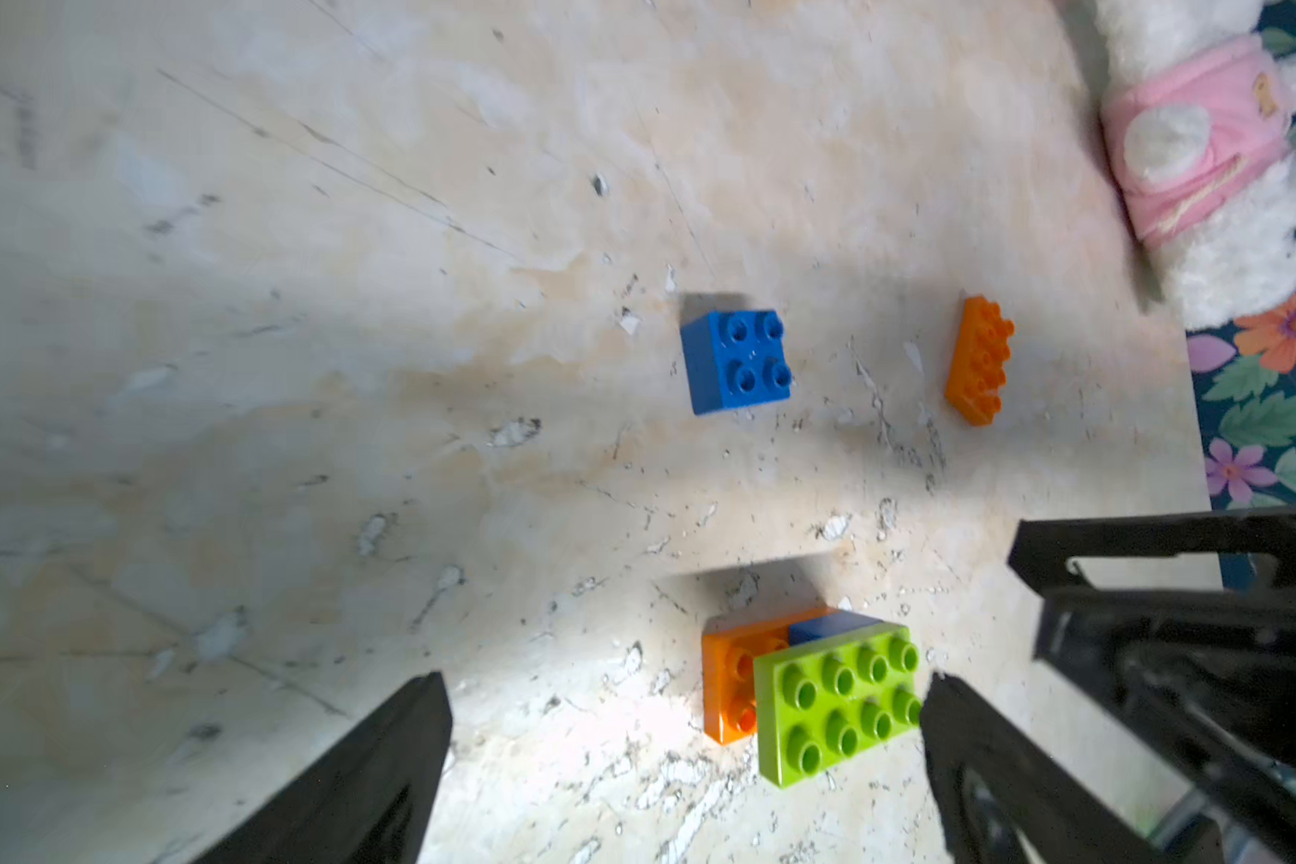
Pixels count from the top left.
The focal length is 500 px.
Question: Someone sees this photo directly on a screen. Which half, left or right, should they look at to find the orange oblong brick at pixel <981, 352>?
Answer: right

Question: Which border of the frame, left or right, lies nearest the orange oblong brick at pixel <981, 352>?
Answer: right

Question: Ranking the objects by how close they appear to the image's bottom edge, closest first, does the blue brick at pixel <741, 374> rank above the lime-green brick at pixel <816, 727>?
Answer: no

